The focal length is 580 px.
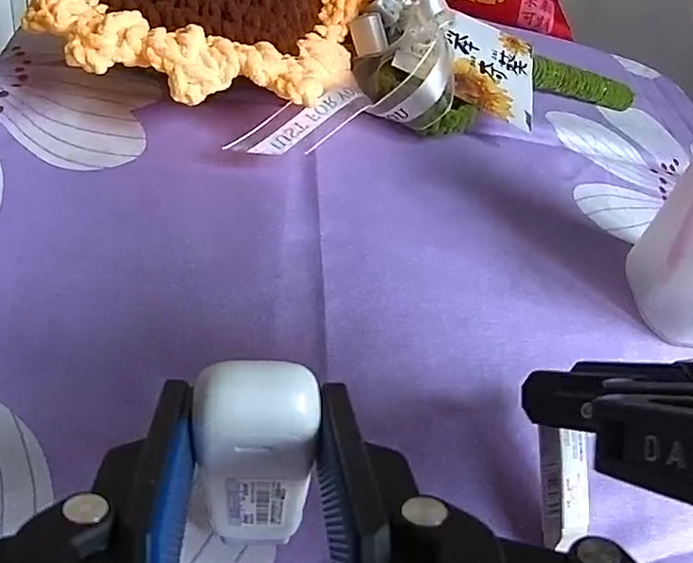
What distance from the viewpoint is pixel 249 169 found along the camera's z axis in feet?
0.88

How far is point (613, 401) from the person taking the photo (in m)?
0.12

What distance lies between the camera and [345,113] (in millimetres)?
280

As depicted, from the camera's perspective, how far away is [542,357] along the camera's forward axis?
240mm

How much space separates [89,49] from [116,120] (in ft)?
0.16

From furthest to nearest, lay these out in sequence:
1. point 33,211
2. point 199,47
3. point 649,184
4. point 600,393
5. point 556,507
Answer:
point 649,184 > point 199,47 > point 33,211 > point 556,507 > point 600,393

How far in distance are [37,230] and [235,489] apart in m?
0.16

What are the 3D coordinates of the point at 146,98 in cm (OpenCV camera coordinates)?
(-10.4, -9.7, 28.3)

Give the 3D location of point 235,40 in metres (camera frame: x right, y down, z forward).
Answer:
(-0.052, -0.119, 0.264)

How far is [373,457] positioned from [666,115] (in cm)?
47.3

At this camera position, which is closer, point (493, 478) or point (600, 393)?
point (600, 393)

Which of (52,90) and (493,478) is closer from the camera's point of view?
(493,478)

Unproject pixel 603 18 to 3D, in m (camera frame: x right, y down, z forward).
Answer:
(0.359, -0.344, 0.674)

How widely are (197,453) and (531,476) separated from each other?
5.51 inches

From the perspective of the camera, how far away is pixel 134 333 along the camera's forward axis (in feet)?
0.66

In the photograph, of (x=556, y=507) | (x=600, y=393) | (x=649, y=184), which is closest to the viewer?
(x=600, y=393)

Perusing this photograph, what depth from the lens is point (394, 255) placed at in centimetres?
25.5

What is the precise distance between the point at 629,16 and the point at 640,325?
0.61 metres

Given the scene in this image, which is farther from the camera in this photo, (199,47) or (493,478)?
(199,47)

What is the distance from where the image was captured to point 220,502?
0.12 m

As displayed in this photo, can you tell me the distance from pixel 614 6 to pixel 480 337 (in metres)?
0.65

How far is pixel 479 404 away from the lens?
0.711ft

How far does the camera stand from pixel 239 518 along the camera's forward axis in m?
0.13
